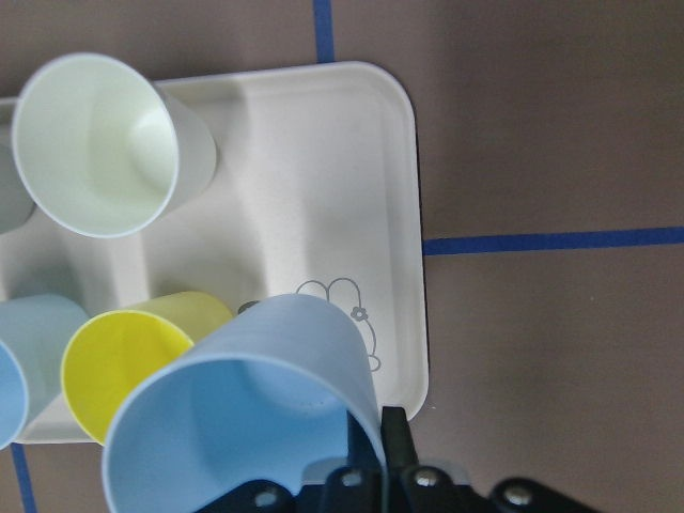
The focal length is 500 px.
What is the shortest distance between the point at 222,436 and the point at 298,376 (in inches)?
1.59

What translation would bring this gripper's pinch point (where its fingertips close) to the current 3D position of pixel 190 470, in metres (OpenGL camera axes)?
(-0.062, -0.012, -0.001)

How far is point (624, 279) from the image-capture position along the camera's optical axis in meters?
0.30

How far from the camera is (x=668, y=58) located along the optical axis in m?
0.27

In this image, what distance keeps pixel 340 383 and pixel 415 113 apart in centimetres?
19.8

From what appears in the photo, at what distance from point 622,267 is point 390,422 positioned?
0.22 metres

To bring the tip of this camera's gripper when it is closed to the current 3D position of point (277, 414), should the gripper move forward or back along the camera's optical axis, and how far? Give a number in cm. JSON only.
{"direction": "forward", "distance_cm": 4.5}

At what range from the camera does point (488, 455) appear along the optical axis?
32.6 cm

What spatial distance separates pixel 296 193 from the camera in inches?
11.82

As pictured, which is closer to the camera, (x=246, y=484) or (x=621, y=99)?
(x=246, y=484)

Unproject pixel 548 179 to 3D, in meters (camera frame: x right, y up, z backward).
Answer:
(0.119, 0.047, -0.289)

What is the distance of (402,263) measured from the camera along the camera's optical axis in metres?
0.30

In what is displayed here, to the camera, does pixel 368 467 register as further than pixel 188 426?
No

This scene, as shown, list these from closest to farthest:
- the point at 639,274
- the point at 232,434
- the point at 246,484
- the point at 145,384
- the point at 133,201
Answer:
1. the point at 246,484
2. the point at 145,384
3. the point at 232,434
4. the point at 133,201
5. the point at 639,274

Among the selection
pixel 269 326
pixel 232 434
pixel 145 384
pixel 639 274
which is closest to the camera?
pixel 145 384

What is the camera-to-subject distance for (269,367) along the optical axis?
0.684 ft

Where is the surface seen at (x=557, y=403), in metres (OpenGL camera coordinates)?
(0.135, -0.092, -0.316)

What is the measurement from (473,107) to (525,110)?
0.03m

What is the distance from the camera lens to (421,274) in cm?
29.6

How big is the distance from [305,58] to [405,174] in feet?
0.29

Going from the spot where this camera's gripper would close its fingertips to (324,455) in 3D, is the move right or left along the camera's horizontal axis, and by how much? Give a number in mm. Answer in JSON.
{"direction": "left", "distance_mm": 20}

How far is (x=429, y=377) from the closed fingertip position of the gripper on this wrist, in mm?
165

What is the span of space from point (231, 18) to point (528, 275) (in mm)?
231

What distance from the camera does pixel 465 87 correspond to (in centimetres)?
28.2

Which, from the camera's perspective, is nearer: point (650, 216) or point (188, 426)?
point (188, 426)

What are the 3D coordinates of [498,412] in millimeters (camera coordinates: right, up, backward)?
(99, -99, -320)

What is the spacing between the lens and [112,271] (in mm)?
317
